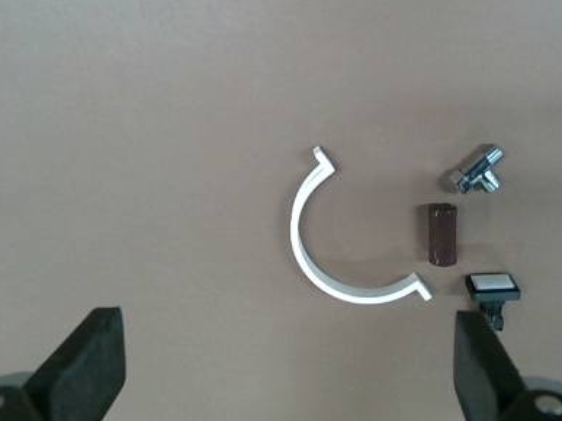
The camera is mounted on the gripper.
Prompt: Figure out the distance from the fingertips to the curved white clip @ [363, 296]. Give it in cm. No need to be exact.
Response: Approximately 45 centimeters.

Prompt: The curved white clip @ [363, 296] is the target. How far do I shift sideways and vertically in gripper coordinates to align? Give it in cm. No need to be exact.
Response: 5 centimeters right; 15 centimeters down.

